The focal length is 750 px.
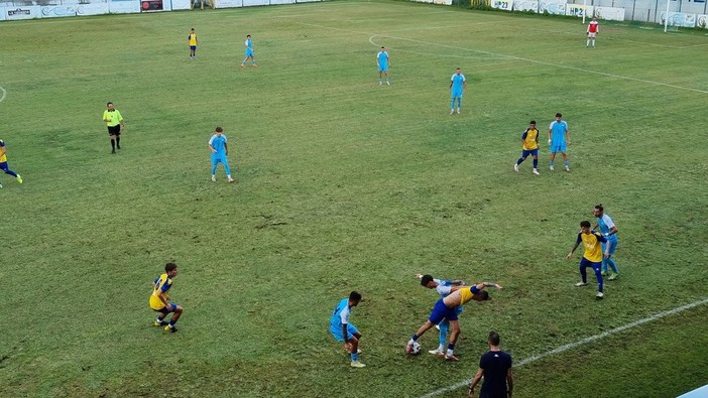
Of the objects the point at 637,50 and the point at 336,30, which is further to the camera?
the point at 336,30

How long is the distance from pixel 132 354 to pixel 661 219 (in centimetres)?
1414

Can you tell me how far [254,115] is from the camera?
107 feet

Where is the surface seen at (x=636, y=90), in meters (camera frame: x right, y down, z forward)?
(13.54, -5.21, 35.94)

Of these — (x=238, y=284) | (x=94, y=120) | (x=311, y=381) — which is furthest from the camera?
(x=94, y=120)

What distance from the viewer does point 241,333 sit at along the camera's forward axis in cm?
1489

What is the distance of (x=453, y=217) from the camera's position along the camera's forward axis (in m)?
20.8

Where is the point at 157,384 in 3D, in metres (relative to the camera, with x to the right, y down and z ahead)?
(-3.45, 3.26, 13.20)

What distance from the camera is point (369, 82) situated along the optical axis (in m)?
38.8

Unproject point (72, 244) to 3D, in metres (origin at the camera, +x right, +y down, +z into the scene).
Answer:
(-7.23, 1.16, 19.27)

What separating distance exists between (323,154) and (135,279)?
1073 centimetres

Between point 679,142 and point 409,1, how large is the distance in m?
54.7

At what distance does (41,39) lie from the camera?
55312mm

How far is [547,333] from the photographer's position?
48.4 ft

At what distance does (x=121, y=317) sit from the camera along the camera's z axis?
613 inches

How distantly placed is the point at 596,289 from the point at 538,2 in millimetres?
54350

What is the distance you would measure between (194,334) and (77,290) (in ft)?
11.8

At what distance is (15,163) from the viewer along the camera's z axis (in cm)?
2616

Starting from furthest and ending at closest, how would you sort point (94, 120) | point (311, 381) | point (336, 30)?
point (336, 30), point (94, 120), point (311, 381)

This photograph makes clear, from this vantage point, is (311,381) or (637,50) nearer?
(311,381)

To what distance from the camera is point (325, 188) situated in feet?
75.9

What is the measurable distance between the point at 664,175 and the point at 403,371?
46.5 ft

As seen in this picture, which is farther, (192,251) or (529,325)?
(192,251)
